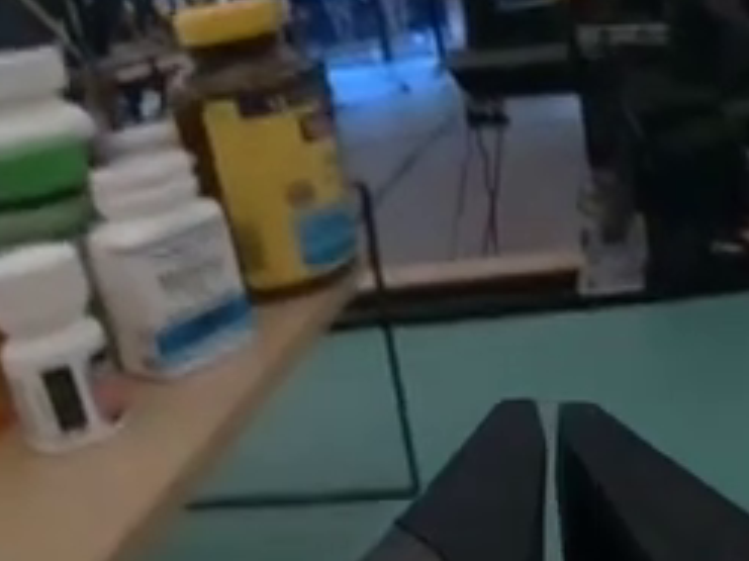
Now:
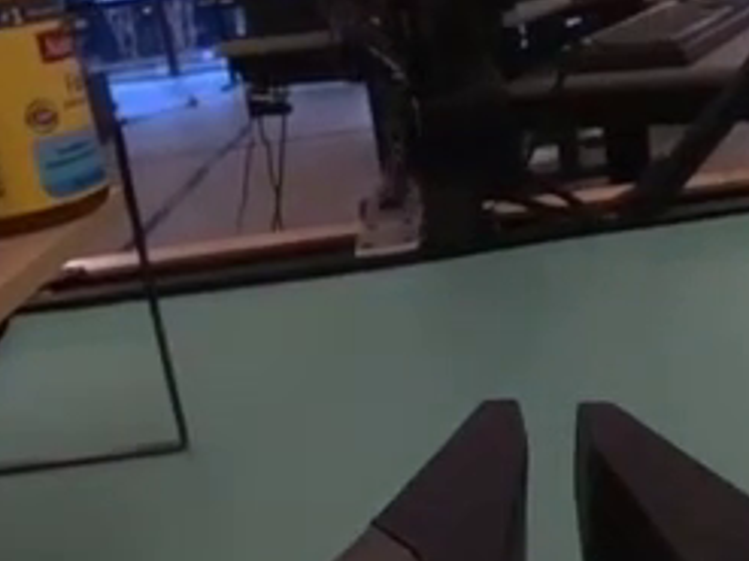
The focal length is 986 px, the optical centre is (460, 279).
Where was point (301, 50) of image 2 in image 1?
[520, 66]
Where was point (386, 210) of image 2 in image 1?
[609, 245]
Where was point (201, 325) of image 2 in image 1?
[431, 359]
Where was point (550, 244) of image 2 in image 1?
out of view
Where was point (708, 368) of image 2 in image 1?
out of view
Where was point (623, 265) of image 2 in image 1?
out of view
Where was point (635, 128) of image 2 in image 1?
out of view
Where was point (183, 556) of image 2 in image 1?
out of view
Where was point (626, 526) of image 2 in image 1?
on the gripper
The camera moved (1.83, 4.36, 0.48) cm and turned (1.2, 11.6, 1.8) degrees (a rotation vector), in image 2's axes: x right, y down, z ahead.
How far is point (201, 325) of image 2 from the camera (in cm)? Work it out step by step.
Same point in image 1: (431, 359)
Lens distortion: small
Without the rotation = (431, 359) rotated by (-1.2, -11.6, -1.8) degrees = (230, 386)
Disparity in y = 386 − 325 = 61 px
Pixels from centre = 386 − 279 = 107 px
Depth = (focal length × move down − pixels from centre × move ahead) ÷ disparity = (986 × 4.36 − 107 × 0.48) ÷ 61 = (4298.96 − 51.36) ÷ 61 = 4247.6 ÷ 61 = 69.6 cm
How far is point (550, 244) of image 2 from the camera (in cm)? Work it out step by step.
Same point in image 1: out of view, so can't triangulate
Depth by eye ≈ 76.4 cm
